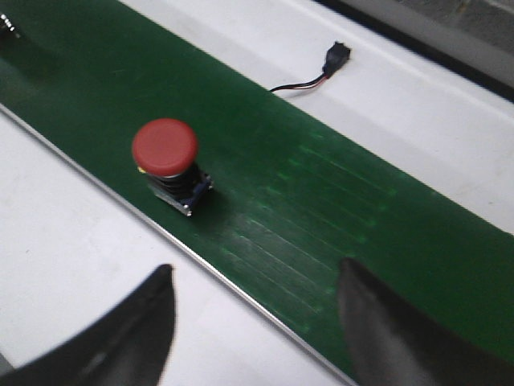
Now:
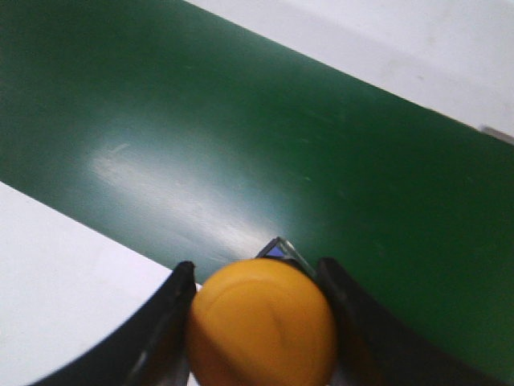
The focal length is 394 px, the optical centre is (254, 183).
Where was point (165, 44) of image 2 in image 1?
[301, 147]
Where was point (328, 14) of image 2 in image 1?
[418, 141]
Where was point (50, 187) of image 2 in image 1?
[198, 241]
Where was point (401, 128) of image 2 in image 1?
[491, 246]
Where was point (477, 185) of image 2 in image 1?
out of view
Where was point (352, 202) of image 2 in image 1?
[446, 300]
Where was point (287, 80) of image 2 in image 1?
[397, 190]
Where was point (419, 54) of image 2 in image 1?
[494, 185]
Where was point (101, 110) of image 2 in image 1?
[246, 188]
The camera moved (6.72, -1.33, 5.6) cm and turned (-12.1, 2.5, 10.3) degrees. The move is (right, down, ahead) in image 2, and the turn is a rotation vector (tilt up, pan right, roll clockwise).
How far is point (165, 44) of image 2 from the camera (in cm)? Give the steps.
Same point in image 1: (301, 147)
Lens distortion: small
Corrected for the turn = (301, 147) rotated by (12.1, -2.5, -10.3) degrees = (270, 54)
Disparity in x = 270 - 165 = 105 px
Pixels from centre = 270 - 254 = 16 px
Depth = (focal length × move right - pixels from centre × move ahead) / disparity = (394 × 6.72 - 16 × 5.6) / 105 = (2647.68 - 89.6) / 105 = 2558.08 / 105 = 24.4 cm
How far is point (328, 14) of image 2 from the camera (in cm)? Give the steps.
Same point in image 1: (418, 141)
Lens distortion: small
Corrected for the turn = (418, 141) rotated by (12.1, -2.5, -10.3) degrees = (388, 27)
Disparity in x = 388 - 328 = 60 px
Pixels from centre = 388 - 254 = 134 px
Depth = (focal length × move right - pixels from centre × move ahead) / disparity = (394 × 6.72 - 134 × 5.6) / 60 = (2647.68 - 750.4) / 60 = 1897.28 / 60 = 31.6 cm
